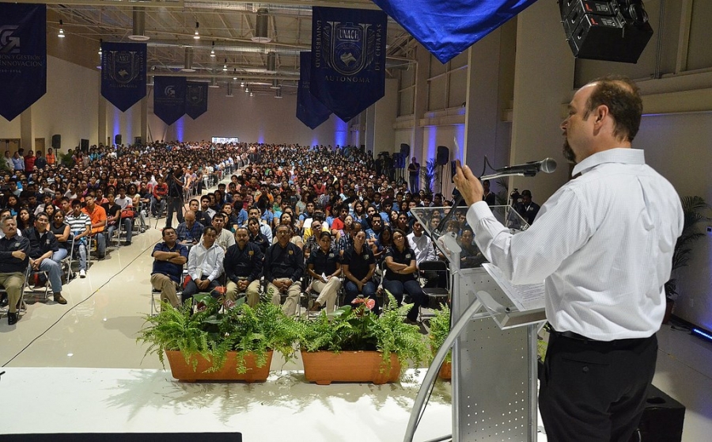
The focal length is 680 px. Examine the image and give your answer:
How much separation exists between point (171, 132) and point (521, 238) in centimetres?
6106

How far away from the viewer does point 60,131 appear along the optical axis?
30.3 meters

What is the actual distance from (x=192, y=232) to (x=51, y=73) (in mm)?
21266

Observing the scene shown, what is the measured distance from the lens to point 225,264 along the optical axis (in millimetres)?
8547

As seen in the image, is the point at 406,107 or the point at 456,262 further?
the point at 406,107

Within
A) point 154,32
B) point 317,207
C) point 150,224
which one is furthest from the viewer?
point 154,32

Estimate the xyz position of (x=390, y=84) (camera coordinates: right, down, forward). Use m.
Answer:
(1.70, -6.75, 33.69)

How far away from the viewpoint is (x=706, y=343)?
8484 millimetres

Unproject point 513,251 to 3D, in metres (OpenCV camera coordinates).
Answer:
(0.48, 0.09, 2.07)

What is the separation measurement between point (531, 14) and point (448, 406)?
1122 centimetres

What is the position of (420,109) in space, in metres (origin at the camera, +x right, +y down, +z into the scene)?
(2.61, -4.50, 27.59)

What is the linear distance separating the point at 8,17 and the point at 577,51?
34.4 feet

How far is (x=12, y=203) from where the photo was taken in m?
12.4

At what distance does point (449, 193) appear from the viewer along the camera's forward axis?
22.9 metres

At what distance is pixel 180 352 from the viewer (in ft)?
16.9

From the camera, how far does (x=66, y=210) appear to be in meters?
12.1

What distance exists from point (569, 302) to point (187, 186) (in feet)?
67.8

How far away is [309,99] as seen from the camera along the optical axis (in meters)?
20.1

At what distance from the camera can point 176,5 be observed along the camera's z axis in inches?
449

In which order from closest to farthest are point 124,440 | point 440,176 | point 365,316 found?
point 124,440
point 365,316
point 440,176

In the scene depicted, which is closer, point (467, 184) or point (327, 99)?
point (467, 184)

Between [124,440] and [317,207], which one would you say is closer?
[124,440]

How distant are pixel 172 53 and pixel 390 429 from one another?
38089mm
